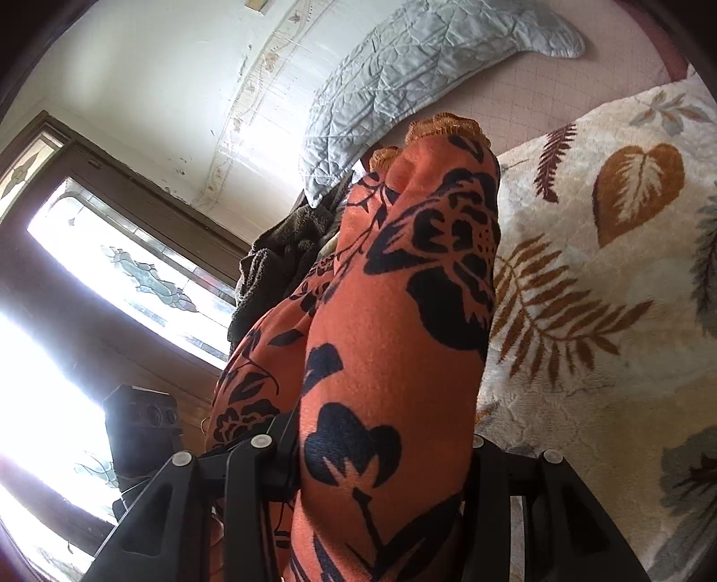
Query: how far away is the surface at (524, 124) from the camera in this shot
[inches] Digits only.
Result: 12
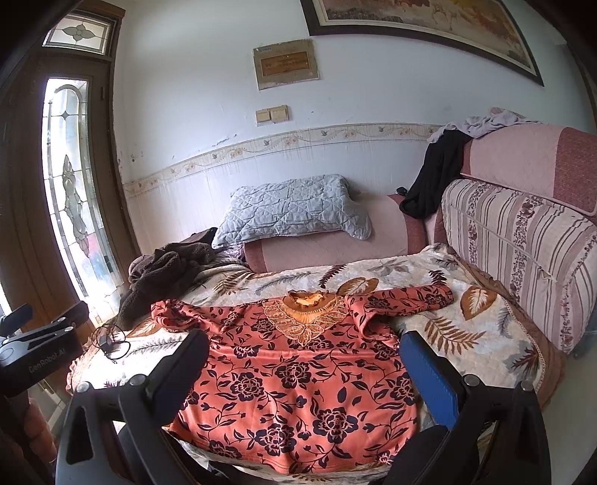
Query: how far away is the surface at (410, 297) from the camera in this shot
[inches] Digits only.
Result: 23
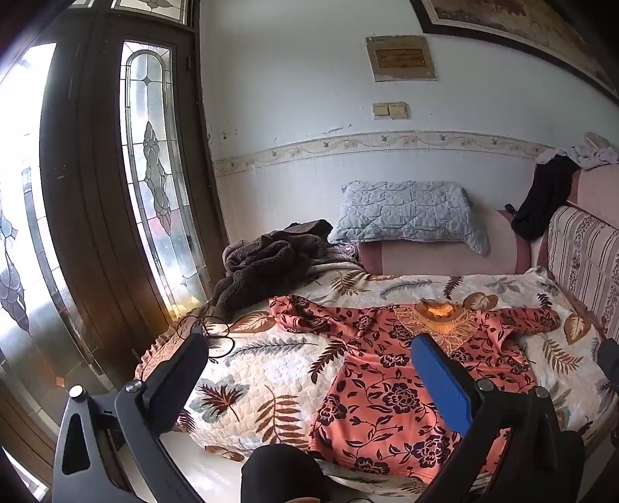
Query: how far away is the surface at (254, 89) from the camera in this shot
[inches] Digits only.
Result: 42
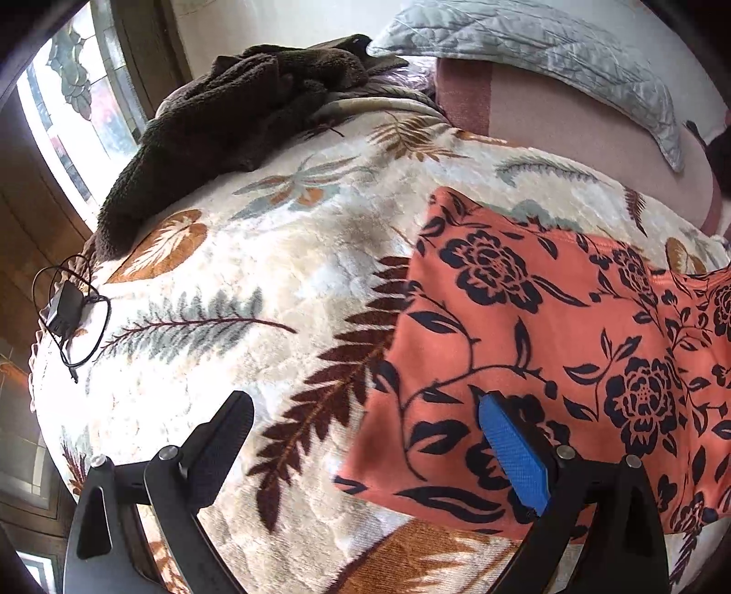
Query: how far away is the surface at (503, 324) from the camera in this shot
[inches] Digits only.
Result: 6
